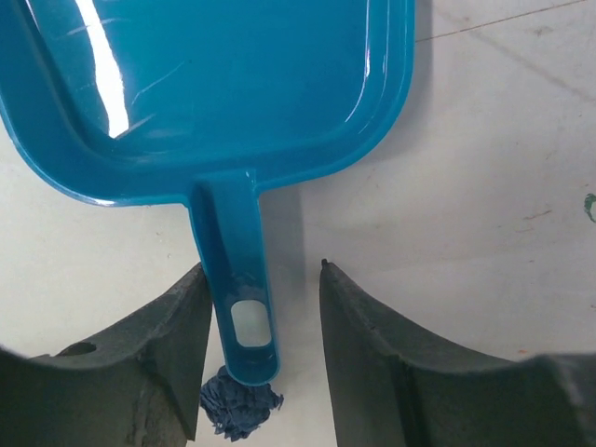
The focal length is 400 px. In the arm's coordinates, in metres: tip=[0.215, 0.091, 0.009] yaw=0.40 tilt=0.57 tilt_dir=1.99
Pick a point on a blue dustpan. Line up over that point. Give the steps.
Blue dustpan: at (193, 102)
Spot straight below the gripper: (265, 269)
Error right in the image ≈ -0.024 m
Error up in the image ≈ 0.059 m
Image right, in the arm's axes = (cos(yaw), sin(yaw)) = (cos(0.40), sin(0.40)) = (0.921, 0.389)
Image up, in the arm's axes = (-sin(yaw), cos(yaw)) = (-0.389, 0.921)
Move = error right × image right + error up × image up = -0.024 × (0.921, 0.389) + 0.059 × (-0.389, 0.921) = (-0.045, 0.045) m
New position = tip + move = (0.215, 0.091) + (-0.045, 0.045) = (0.170, 0.136) m
Length of the move = √((-0.045)² + 0.045²) = 0.064 m
Lined up before moving (within 0.02 m)? 0.064 ≥ 0.02, so no
